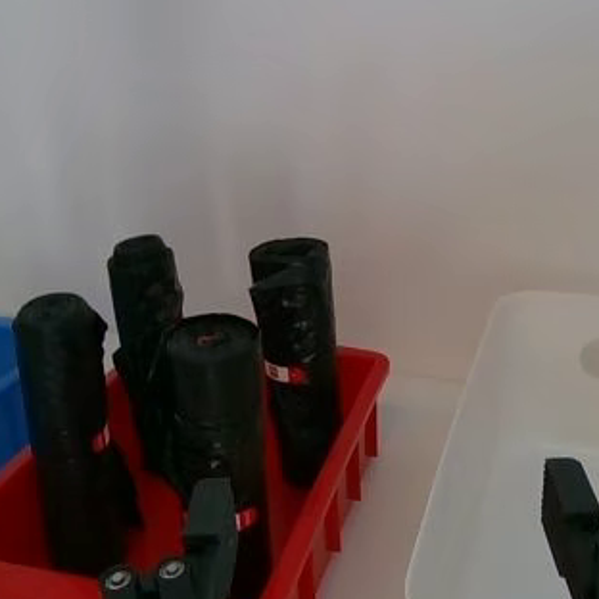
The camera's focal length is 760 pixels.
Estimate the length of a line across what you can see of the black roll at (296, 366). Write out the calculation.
Real size ≈ 15.8 cm
Edges: (287, 238), (305, 486)
Size in pixels = sqrt((305 - 287)^2 + (486 - 238)^2) = 249 px
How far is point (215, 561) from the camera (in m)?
0.148
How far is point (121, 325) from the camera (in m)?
0.464
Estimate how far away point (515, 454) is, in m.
0.505
